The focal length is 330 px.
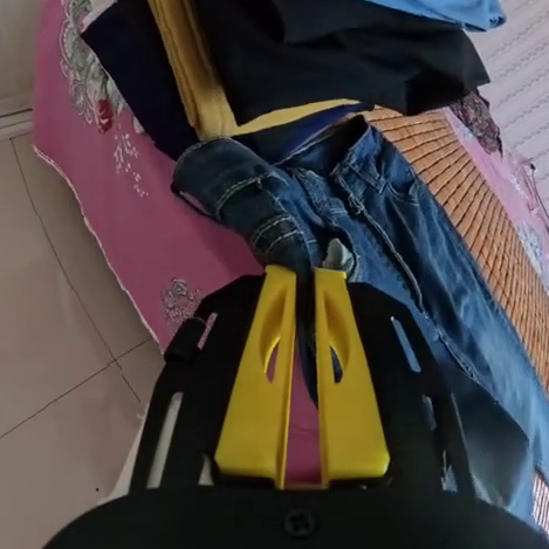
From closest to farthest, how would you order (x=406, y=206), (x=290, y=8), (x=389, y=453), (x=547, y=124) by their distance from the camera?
(x=389, y=453) → (x=290, y=8) → (x=406, y=206) → (x=547, y=124)

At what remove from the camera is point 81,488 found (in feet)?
1.991

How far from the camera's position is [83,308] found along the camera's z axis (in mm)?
768

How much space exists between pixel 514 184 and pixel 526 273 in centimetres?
74.9

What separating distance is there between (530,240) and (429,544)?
150.3 cm

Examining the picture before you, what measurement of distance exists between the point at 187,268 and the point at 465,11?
422 mm

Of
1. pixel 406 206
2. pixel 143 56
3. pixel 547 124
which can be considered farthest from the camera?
pixel 547 124

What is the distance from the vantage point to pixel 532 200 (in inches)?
59.26

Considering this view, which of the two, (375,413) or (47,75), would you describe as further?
(47,75)

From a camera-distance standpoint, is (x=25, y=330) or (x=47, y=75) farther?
(x=25, y=330)

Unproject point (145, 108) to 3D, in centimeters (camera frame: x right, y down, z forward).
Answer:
(-13.0, -16.1, 28.9)

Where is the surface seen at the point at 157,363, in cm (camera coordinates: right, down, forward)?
(-30.8, 23.0, 82.1)

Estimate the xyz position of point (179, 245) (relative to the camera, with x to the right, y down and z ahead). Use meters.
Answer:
(-0.119, -0.036, 0.404)

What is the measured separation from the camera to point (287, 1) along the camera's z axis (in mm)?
173

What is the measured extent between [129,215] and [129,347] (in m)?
0.453

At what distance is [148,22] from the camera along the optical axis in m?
0.266

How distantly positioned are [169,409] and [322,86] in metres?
0.230

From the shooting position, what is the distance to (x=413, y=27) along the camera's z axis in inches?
9.20

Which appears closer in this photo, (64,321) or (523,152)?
(64,321)

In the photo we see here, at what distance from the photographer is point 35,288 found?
0.715 metres

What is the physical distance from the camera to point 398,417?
0.068 meters

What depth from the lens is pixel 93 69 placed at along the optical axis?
1.236 ft

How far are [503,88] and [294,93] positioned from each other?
247.3cm
